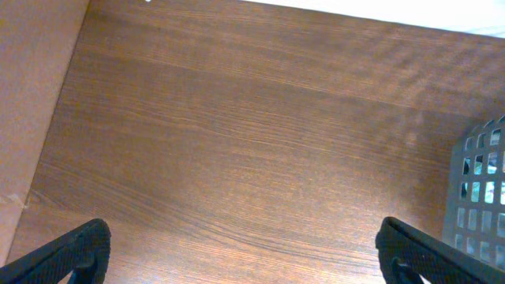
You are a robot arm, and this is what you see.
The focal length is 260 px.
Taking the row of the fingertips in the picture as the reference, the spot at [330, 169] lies above it.
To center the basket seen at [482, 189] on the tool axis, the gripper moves 30.1 cm right and 12.9 cm down.
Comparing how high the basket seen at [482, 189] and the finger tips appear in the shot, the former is higher.
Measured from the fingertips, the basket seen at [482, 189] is 38.4 cm away.
